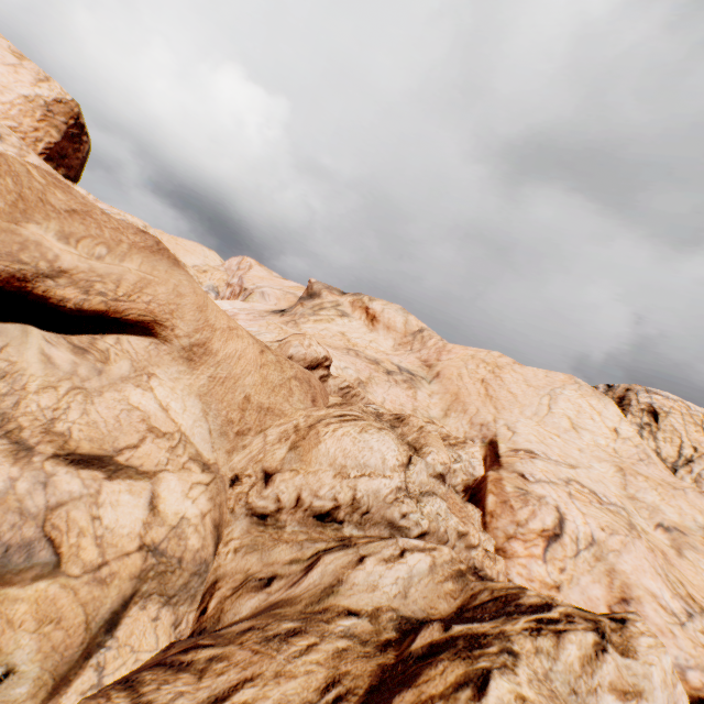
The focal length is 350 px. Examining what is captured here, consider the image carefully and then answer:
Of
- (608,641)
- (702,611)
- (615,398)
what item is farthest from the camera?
(615,398)

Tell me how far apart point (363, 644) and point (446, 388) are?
2036cm

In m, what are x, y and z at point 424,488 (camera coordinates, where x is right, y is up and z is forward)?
(2.22, -4.22, 10.85)

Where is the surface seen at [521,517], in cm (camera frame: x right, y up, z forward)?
(670, -653, 1388)

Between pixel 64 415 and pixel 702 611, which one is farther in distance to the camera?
pixel 702 611

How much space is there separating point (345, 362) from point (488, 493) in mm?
10751

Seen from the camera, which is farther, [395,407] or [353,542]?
[395,407]

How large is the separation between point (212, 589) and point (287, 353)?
9058mm

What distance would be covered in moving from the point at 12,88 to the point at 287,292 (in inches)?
2148

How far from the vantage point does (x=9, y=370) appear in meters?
7.90

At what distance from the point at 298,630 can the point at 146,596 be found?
11.6 ft

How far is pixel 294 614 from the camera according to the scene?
5.97m

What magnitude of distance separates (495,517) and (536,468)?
3.33 metres

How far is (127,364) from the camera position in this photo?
9453mm

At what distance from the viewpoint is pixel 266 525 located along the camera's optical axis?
9.38 meters

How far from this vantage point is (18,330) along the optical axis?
8570mm

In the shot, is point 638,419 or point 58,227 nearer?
point 58,227

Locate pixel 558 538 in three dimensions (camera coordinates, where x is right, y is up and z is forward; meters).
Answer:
(7.72, -6.98, 13.17)

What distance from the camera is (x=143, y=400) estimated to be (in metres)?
9.13

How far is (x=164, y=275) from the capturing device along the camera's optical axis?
1023 cm

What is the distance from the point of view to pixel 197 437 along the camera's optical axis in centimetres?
1013

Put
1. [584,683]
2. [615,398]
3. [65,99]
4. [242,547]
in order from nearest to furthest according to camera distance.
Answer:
[584,683] < [242,547] < [65,99] < [615,398]

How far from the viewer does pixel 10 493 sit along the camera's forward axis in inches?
243
